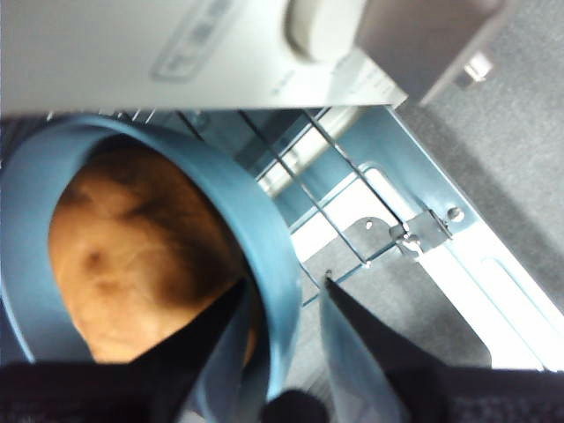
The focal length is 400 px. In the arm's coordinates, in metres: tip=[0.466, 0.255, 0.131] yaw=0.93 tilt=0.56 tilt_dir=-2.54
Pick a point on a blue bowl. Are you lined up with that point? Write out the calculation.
Blue bowl: pixel (48, 159)
Spot straight below the gripper: (288, 286)
Error right in the picture ≈ -0.078 m
Error up in the picture ≈ 0.041 m
Picture right, in the arm's axes = (cos(yaw), sin(yaw)) = (cos(0.93), sin(0.93)) = (0.598, 0.802)
Picture up, in the arm's axes = (-sin(yaw), cos(yaw)) = (-0.802, 0.598)
Move = error right × picture right + error up × picture up = -0.078 × (0.598, 0.802) + 0.041 × (-0.802, 0.598) = (-0.080, -0.038) m
Goal = tip + move = (0.466, 0.255) + (-0.080, -0.038) = (0.386, 0.217) m
Distance to move = √((-0.080)² + (-0.038)²) = 0.089 m
Lined up (within 0.02 m)? 0.089 ≥ 0.02, so no
